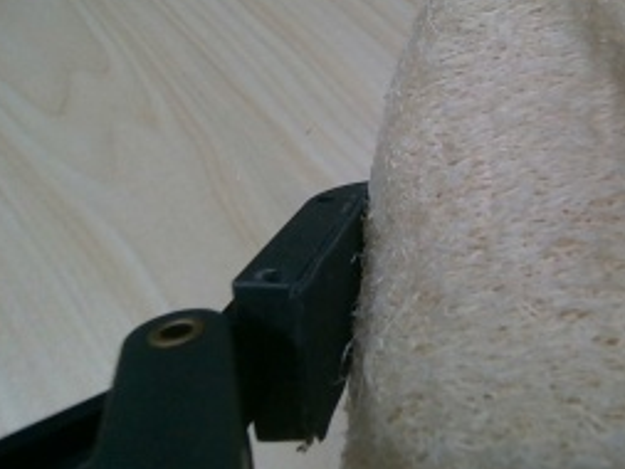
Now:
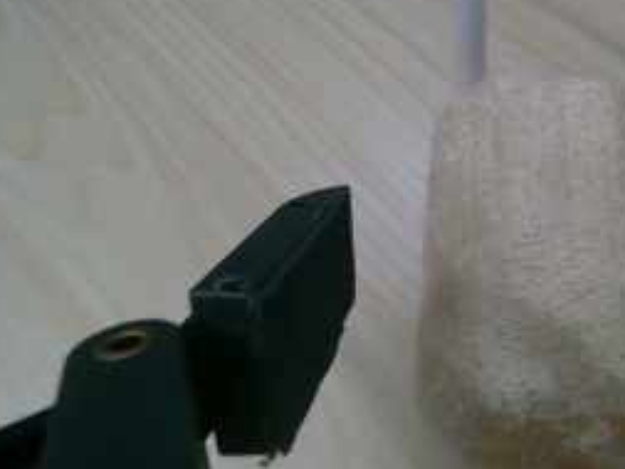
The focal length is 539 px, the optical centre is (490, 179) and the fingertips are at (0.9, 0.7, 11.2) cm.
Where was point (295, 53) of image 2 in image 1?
[316, 19]
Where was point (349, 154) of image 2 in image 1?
[369, 117]
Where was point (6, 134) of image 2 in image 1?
[33, 91]
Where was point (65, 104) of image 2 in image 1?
[91, 64]
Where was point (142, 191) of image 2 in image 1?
[167, 147]
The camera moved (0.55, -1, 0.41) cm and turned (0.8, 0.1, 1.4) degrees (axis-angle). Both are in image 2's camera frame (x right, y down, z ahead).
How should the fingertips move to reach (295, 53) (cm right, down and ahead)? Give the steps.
In image 1: (316, 19)
Lens distortion: small
Without the rotation = (316, 19) rotated by (-0.8, -0.1, -1.4) degrees = (312, 31)
Shift in y = 31 - 53 = -22 px
Pixels from centre = 31 - 179 = -148 px
Depth = (focal length · move down - pixels from centre · move ahead) / shift = (539 · (-1) - (-148) · 0.41) / (-22) = (-539 - (-60.68)) / (-22) = -478.32 / (-22) = 21.7 cm
Right of the camera = (x - centre x) · depth / focal length = (295 - 490) · 21.7 / 539 = -7.9 cm
Down from the camera = (y - centre y) · depth / focal length = (53 - 179) · 21.7 / 539 = -5.1 cm
Offset = (right, down, depth) - fingertips = (-7.9, -5.1, 21.7) - (0.9, 0.7, 11.2) = (-8.8, -5.8, 10.5) cm
Between the fingers? no
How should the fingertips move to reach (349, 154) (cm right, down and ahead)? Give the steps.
In image 1: (369, 117)
Lens distortion: small
Without the rotation = (369, 117) rotated by (-0.8, -0.1, -1.4) degrees = (367, 128)
Shift in y = 128 - 154 = -26 px
Pixels from centre = 128 - 179 = -51 px
Depth = (focal length · move down - pixels from centre · move ahead) / shift = (539 · (-1) - (-51) · 0.41) / (-26) = (-539 - (-20.91)) / (-26) = -518.09 / (-26) = 19.9 cm
Right of the camera = (x - centre x) · depth / focal length = (349 - 490) · 19.9 / 539 = -5.2 cm
Down from the camera = (y - centre y) · depth / focal length = (154 - 179) · 19.9 / 539 = -0.9 cm
Offset = (right, down, depth) - fingertips = (-5.2, -0.9, 19.9) - (0.9, 0.7, 11.2) = (-6.1, -1.6, 8.7) cm
Between the fingers? no
